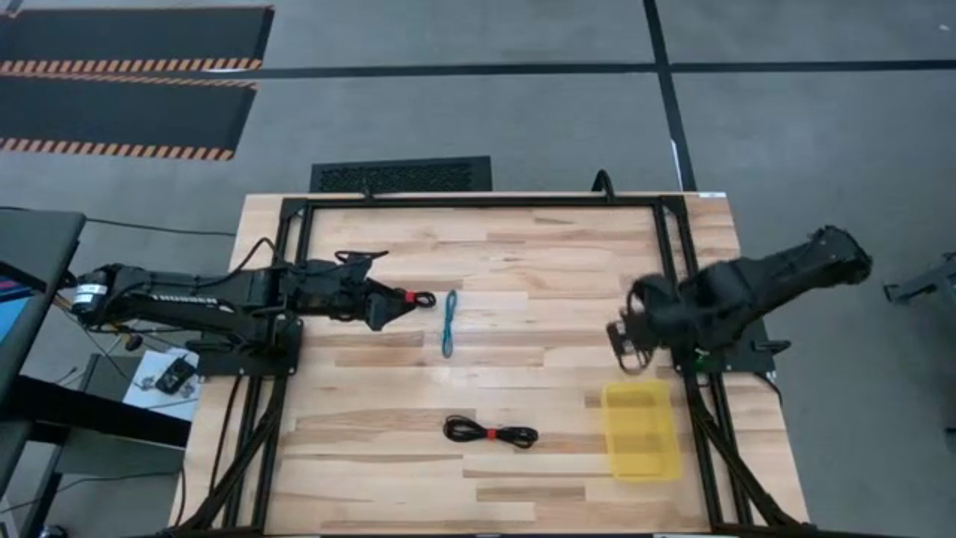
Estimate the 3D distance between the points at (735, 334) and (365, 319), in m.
0.670
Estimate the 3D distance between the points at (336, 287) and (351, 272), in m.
0.034
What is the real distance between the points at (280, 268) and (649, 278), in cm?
59.5
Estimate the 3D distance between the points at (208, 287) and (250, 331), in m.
0.175
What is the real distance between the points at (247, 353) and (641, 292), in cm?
73.7
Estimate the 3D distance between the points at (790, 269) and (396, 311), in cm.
59.5
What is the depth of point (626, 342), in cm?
73.6
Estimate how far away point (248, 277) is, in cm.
74.6
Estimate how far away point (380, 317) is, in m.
0.763
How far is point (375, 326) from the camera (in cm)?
76.4
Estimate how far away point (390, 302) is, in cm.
82.0
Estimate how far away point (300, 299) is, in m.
0.735
